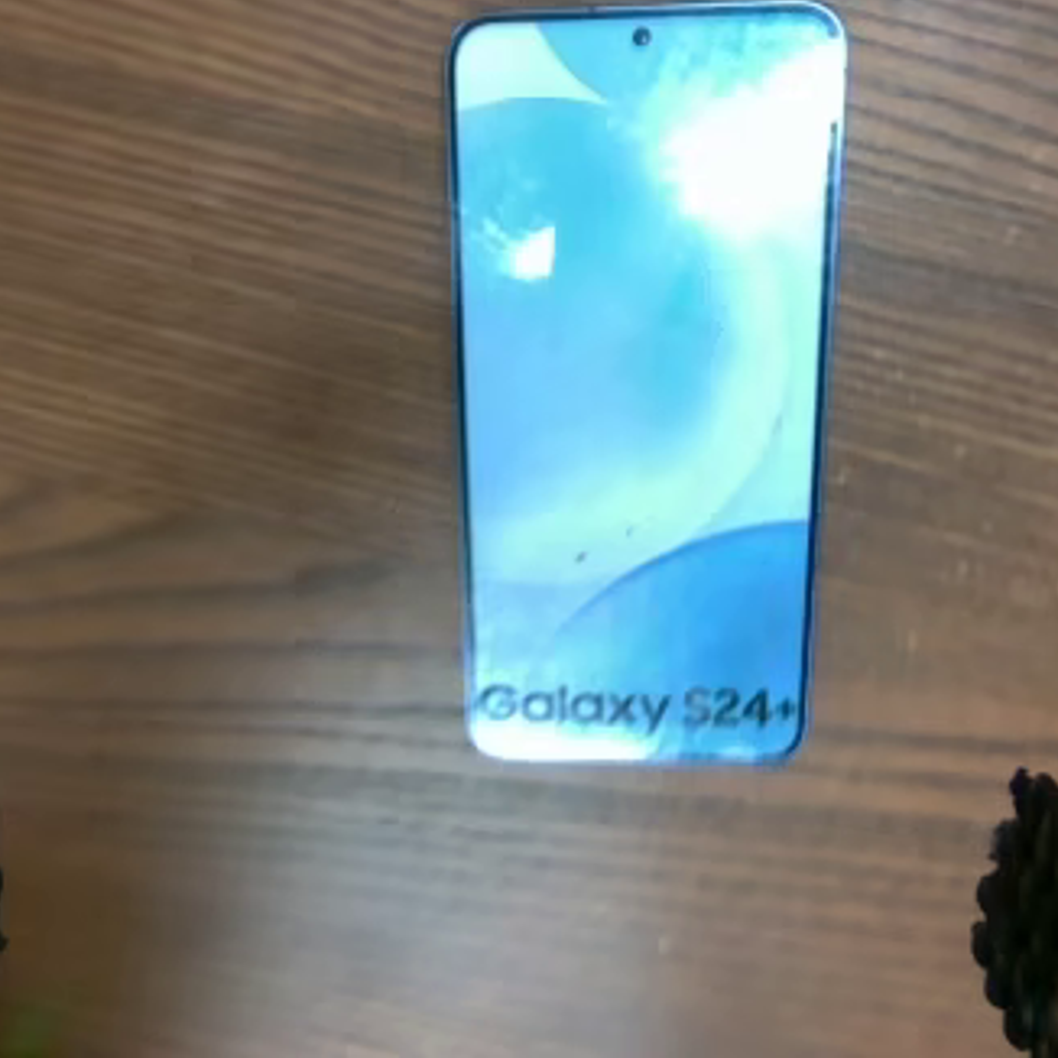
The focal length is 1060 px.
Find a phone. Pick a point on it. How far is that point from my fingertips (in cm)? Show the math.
Where the fingertips would meet: at (495, 849), depth ≈ 9.5 cm
Phone: at (644, 115), depth ≈ 20.0 cm
Ahead = object depth - fingertip depth = 20.0 - 9.5 = 10.5 cm
Right of the fingertips ≈ 2.7 cm
Down from the fingertips ≈ -10.2 cm
Straight-line distance = √(ahead² + right² + down²) = √(10.5² + 2.7² + (-10.2)²) = 14.9 cm
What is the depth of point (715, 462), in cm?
21.6
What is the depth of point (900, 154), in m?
0.21
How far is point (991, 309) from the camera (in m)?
0.21
